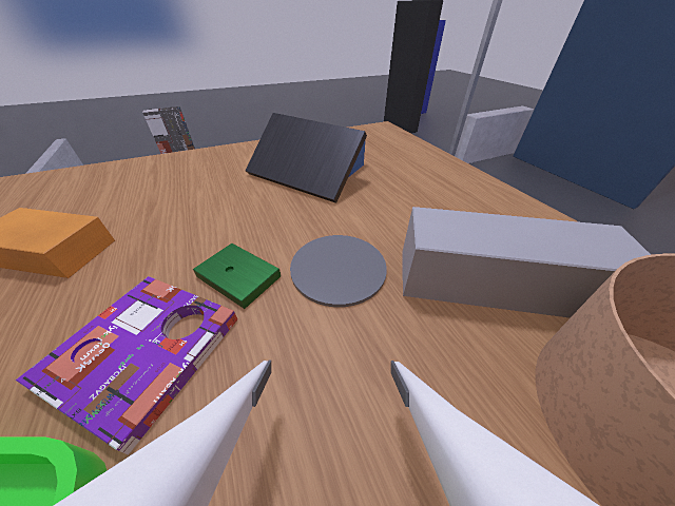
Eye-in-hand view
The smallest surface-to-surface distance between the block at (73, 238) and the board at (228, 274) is 0.106m.
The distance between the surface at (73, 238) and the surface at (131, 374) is 0.151m.
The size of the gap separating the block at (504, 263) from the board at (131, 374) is 0.129m.
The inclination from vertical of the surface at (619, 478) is 2 deg.
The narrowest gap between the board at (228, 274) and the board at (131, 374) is 0.010m.
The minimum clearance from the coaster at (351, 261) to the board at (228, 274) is 0.008m.
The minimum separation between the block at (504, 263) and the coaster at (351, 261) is 0.014m.
